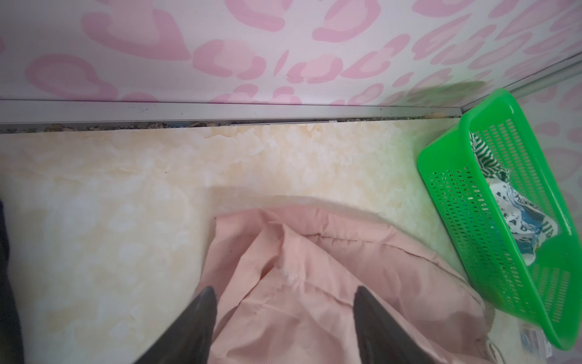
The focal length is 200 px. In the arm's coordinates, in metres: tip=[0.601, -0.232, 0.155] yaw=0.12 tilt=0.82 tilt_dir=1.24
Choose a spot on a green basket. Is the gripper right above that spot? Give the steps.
Green basket: at (508, 279)
Where the gripper would land: (229, 267)
Gap right in the picture ≈ 0.419 m
Gap up in the picture ≈ -0.034 m
Picture right, in the arm's axes = (cos(yaw), sin(yaw)) = (cos(0.12), sin(0.12)) = (0.993, 0.120)
Picture up, in the arm's axes = (-sin(yaw), cos(yaw)) = (-0.120, 0.993)
Move = gap right × picture right + gap up × picture up = 0.419 × (0.993, 0.120) + (-0.034) × (-0.120, 0.993) = (0.420, 0.017) m
Target = tip + move = (0.601, -0.232) + (0.420, 0.017) = (1.021, -0.215) m
Length of the move = √(0.420² + 0.017²) = 0.420 m
Lined up (within 0.02 m)? 0.420 ≥ 0.02, so no
